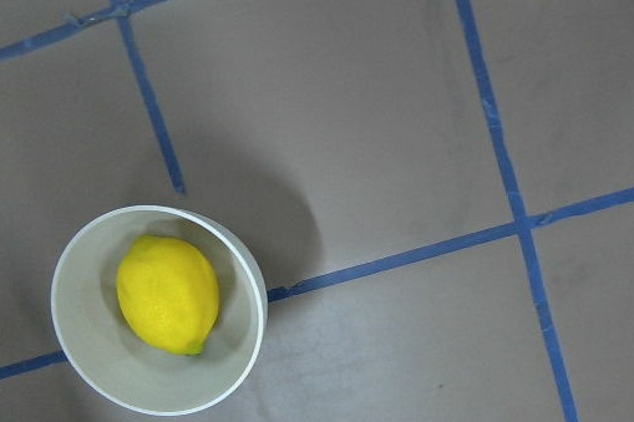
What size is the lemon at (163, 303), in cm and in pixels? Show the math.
Real span ≈ 7.8 cm
Edges: (150, 344), (184, 241)
Span in the image = sqrt((184 - 150)^2 + (344 - 241)^2) = 108 px
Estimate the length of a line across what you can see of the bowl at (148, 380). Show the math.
Real span ≈ 15.0 cm
Edges: (137, 411), (177, 210)
Span in the image = sqrt((177 - 137)^2 + (411 - 210)^2) = 205 px
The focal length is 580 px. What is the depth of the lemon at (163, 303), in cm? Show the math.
Distance = focal length * real span / span in the image = 580 * 7.8 / 108 = 41.9 cm
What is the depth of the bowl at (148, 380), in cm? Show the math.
Distance = focal length * real span / span in the image = 580 * 15.0 / 205 = 42.4 cm
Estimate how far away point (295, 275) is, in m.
0.458
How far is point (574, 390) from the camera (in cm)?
45.8
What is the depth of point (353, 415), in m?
0.478
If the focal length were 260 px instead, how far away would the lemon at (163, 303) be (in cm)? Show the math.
Distance = focal length * real span / span in the image = 260 * 7.8 / 108 = 18.8 cm
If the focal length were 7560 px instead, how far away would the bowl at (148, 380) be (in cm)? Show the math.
Distance = focal length * real span / span in the image = 7560 * 15.0 / 205 = 553.2 cm
